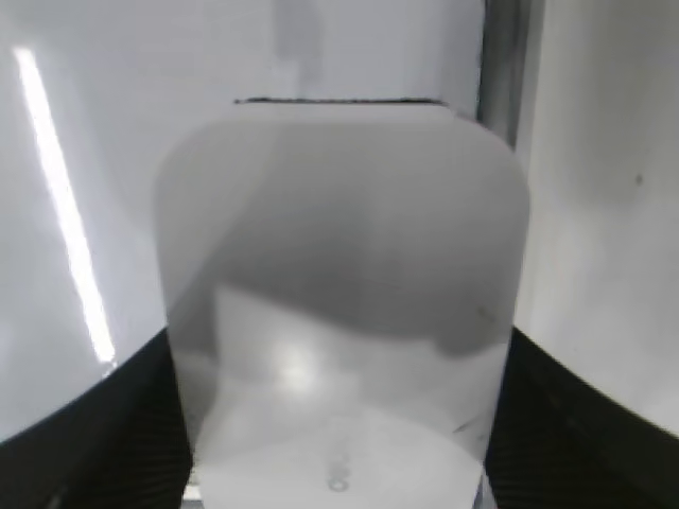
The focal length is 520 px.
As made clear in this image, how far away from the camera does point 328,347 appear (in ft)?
0.307

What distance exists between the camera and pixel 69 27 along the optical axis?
0.179m

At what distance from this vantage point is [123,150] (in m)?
0.197

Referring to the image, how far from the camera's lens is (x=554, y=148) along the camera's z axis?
0.199m

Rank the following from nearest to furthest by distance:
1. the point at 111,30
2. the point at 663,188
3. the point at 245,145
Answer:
the point at 245,145
the point at 111,30
the point at 663,188

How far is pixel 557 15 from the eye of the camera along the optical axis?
179 mm

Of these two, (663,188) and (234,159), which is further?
(663,188)

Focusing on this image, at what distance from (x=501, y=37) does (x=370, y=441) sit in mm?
136

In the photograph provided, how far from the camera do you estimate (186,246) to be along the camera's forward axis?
9.0cm

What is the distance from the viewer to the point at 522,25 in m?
0.173

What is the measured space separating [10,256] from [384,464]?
7.63 inches

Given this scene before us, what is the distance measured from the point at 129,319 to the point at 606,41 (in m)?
0.218

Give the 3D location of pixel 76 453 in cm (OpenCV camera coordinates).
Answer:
(-3.5, 2.9, 6.9)

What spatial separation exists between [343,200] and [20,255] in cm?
19.1

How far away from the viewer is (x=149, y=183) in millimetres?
202

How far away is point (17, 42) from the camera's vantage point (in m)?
0.182

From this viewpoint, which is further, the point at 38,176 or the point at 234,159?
the point at 38,176

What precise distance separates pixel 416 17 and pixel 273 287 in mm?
119

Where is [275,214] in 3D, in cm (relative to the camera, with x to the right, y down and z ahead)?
(-1.1, -0.3, 8.7)

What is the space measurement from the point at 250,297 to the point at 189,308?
0.038 feet

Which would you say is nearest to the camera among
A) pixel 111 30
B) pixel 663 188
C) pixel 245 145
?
pixel 245 145

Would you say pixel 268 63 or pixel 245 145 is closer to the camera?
pixel 245 145

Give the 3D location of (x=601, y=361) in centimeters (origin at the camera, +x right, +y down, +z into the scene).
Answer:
(11.8, 5.8, 24.0)
